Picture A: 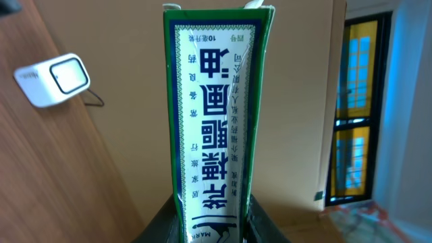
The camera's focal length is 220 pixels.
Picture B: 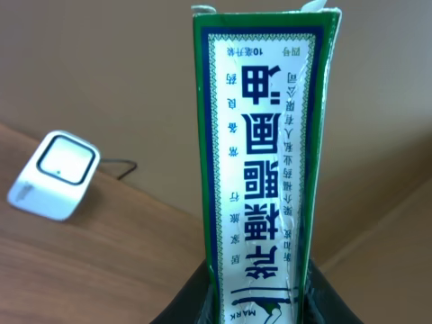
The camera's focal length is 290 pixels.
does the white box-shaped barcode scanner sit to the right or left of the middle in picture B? Left.
